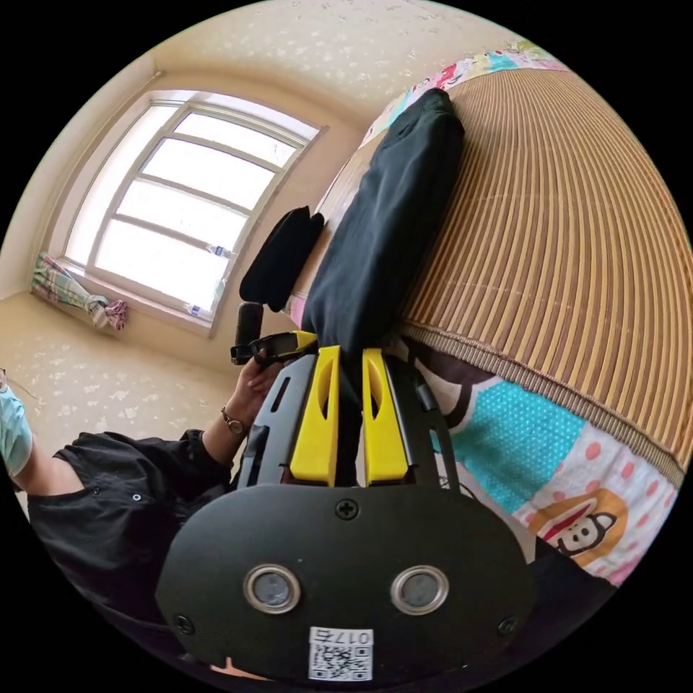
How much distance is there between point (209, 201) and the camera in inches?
39.84

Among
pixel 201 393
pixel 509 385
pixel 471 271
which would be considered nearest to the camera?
pixel 509 385

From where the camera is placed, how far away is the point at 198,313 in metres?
1.220

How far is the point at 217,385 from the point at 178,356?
0.414 m

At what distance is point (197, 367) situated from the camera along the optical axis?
4.086ft

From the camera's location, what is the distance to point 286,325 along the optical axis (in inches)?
57.04

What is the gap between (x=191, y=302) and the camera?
1.218 meters

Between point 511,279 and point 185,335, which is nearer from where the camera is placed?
point 511,279

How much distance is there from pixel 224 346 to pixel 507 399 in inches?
62.59

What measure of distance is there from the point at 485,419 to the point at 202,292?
169.5cm

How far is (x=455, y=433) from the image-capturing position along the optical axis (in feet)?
0.376

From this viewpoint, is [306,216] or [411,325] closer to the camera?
[411,325]

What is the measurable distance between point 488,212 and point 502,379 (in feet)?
0.422

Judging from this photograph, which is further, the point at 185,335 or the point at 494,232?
the point at 185,335

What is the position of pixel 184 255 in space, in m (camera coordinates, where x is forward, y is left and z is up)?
(1.091, 1.197, 0.733)

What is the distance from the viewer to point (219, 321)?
1.256 meters

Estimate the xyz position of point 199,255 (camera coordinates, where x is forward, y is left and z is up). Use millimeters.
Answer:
(1136, 1076, 727)

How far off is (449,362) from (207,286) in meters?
1.647

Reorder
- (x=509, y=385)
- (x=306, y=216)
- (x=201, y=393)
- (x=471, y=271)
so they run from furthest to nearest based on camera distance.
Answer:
(x=201, y=393)
(x=306, y=216)
(x=471, y=271)
(x=509, y=385)

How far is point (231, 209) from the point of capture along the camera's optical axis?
1103 millimetres

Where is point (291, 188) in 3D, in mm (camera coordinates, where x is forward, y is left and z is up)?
(1089, 382, 1146)

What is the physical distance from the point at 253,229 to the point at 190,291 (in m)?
0.648

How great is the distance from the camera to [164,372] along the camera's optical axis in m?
0.980
